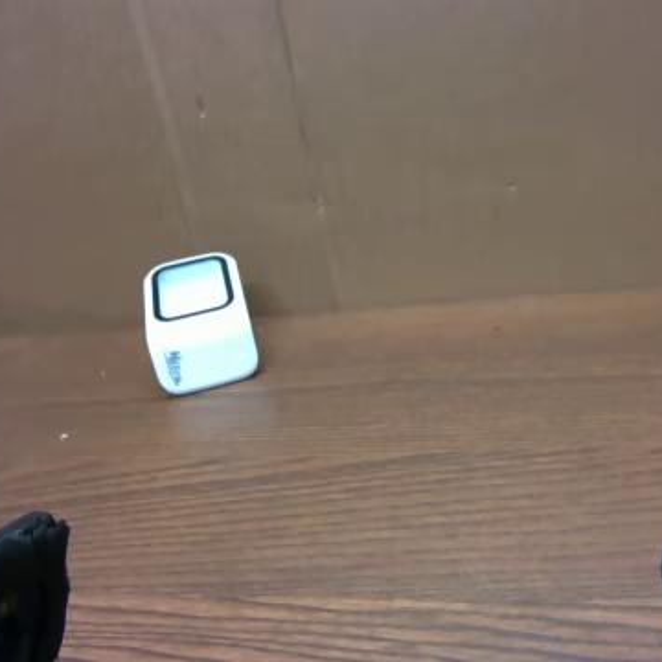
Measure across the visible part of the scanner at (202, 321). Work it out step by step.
Actual size ≈ 8.9 cm
Opposite edges: (146, 336), (247, 310)
Size in pixels = √((247 − 146)² + (336 − 310)²) = 104 px
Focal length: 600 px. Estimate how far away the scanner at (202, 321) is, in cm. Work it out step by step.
Depth = focal length × actual size ÷ size in pixels = 600 × 8.9 ÷ 104 = 51.3 cm
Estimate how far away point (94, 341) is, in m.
0.684
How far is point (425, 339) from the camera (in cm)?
56.5
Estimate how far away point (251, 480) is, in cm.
40.9
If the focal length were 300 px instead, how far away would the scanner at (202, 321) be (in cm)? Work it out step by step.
Depth = focal length × actual size ÷ size in pixels = 300 × 8.9 ÷ 104 = 25.7 cm
